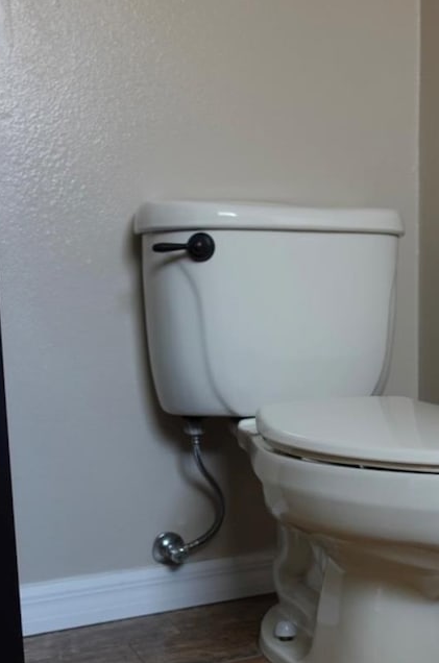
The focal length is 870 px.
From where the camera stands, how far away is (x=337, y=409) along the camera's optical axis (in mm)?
1231

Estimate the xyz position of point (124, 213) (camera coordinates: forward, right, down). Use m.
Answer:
(1.51, -0.16, -0.20)

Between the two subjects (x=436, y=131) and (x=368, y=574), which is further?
(x=436, y=131)

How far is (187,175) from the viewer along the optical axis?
1547 mm

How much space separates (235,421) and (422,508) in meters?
0.53

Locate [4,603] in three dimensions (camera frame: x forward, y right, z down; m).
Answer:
(1.00, -0.25, 0.31)

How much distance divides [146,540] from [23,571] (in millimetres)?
218

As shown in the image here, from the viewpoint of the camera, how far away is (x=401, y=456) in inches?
38.8

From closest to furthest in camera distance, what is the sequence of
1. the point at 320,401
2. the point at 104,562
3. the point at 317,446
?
the point at 317,446, the point at 320,401, the point at 104,562

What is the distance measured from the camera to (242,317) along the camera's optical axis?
1.39 meters

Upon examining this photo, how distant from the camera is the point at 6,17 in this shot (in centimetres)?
143

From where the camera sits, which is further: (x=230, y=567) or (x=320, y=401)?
(x=230, y=567)

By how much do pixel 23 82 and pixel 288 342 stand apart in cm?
60

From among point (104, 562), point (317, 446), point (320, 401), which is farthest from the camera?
point (104, 562)

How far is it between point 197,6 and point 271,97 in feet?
0.66

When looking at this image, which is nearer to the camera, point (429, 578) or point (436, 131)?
point (429, 578)

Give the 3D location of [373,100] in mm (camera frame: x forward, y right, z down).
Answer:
(1681, 298, -445)

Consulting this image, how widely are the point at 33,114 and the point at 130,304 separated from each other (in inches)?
13.8

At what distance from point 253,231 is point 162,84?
338mm

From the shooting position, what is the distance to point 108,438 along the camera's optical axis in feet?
5.00

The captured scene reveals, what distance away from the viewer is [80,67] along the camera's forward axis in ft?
4.84

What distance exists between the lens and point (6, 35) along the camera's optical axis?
143 cm

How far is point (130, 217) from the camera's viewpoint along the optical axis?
4.95 ft
